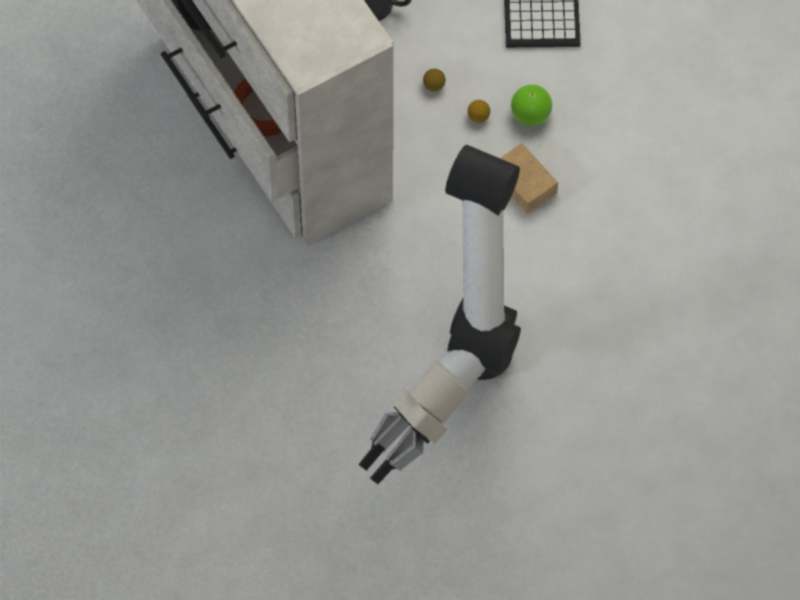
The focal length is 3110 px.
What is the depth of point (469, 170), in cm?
451.6
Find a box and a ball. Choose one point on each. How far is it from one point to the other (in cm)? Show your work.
Box: pixel (530, 179), depth ≈ 525.4 cm
Ball: pixel (478, 111), depth ≈ 531.4 cm
Gap in the image plane ≈ 14.7 cm
Depth gap = 531.4 − 525.4 = 6.0 cm
Distance = √(gap in the image plane² + depth gap²) = √(14.7² + 6.0²) = 15.9 cm
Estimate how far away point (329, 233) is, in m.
5.248
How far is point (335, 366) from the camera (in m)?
5.138
